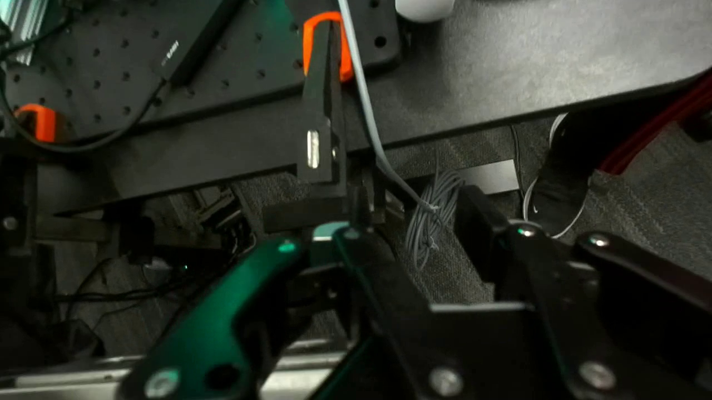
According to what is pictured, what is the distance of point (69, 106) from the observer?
35.4 centimetres

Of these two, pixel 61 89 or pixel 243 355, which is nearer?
pixel 243 355

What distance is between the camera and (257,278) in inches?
4.10

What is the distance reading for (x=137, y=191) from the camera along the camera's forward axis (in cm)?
35.0

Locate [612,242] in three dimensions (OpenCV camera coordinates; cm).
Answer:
(7.3, 1.2, 11.8)

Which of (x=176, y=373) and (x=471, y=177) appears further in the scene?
(x=471, y=177)

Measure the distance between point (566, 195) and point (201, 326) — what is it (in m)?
1.06

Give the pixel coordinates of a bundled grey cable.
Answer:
[434,216]

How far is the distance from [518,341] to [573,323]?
1.1 centimetres

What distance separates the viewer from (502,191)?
3.451 ft

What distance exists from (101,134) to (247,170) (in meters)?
0.13

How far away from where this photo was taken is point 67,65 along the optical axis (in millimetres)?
363

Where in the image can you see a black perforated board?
[222,73]

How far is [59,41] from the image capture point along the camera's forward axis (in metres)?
0.37

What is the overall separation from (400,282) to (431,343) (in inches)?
0.78

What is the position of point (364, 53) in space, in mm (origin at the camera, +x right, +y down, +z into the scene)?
(4, -103, 283)

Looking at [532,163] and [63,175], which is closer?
[63,175]

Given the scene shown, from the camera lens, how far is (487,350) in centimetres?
8.1

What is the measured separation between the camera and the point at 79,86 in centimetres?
35.4
